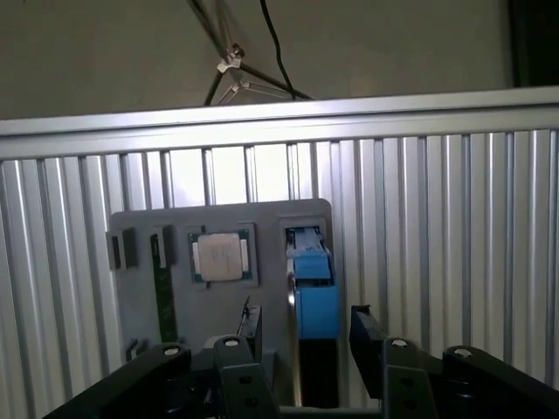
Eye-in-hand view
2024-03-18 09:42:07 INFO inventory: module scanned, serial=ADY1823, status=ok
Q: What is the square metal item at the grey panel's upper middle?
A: A computer processor (CPU)
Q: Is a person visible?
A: No, nobody is visible in the photo.
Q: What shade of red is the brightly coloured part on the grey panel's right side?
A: Blue
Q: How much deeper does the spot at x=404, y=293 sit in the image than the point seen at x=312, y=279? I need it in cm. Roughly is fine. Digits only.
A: 15
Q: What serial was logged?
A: ADY1823
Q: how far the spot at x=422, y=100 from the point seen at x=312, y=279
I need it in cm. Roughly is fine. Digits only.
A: 23
